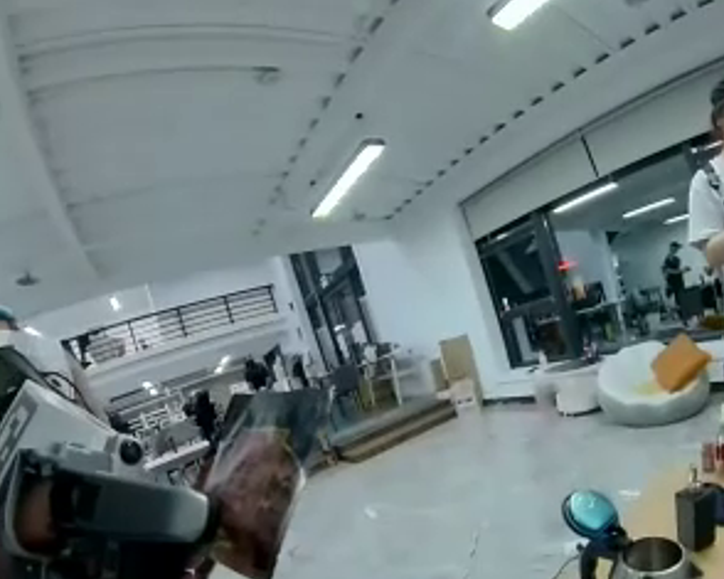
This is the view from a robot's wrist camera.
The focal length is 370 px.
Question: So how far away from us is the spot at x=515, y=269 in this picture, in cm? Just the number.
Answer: 443.4

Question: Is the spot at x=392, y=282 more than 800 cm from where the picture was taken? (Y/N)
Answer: N

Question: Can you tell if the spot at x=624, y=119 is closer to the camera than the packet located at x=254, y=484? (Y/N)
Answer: N

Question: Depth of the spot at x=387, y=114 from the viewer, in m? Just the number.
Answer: 3.141

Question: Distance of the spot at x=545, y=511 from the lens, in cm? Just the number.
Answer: 154.2

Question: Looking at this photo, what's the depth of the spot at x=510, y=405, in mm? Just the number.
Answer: 4010

